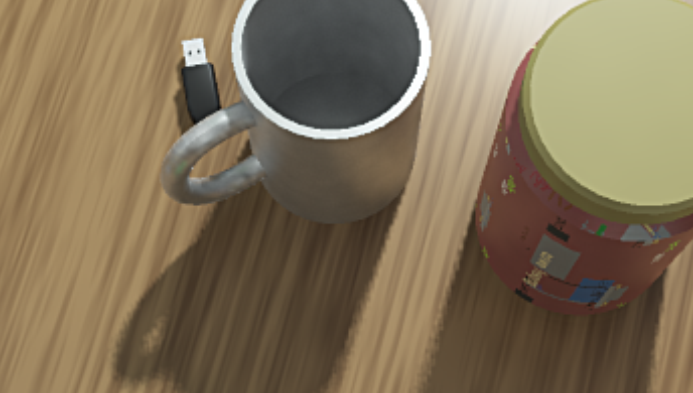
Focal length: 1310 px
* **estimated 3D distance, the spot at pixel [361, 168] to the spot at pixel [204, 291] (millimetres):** 91
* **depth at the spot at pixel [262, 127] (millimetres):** 443
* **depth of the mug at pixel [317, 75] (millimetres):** 531
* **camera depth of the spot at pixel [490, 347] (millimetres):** 501
